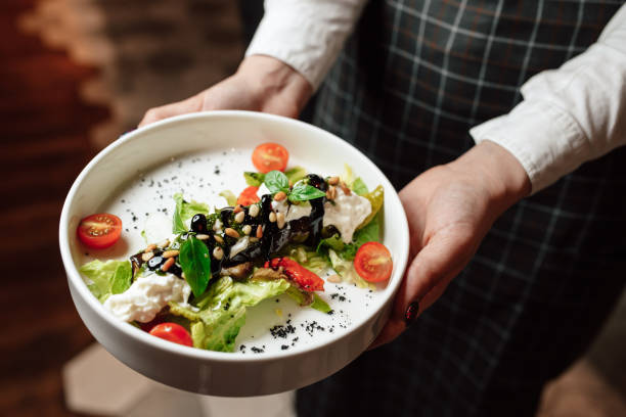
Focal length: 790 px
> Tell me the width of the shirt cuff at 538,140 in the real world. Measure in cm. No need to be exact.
9 centimetres
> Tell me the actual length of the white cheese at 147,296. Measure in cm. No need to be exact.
5 centimetres
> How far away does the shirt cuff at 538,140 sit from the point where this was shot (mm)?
620 millimetres
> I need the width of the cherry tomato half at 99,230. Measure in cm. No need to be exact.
3 centimetres
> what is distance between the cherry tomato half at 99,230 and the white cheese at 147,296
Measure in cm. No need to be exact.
7 centimetres
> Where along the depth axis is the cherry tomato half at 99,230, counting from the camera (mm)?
554 millimetres
